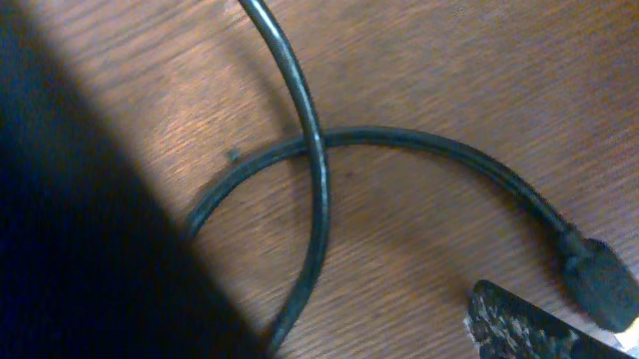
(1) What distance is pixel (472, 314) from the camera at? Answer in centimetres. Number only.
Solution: 9.7
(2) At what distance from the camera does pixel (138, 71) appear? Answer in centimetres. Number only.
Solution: 12.1
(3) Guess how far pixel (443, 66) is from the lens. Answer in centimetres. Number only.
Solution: 11.0
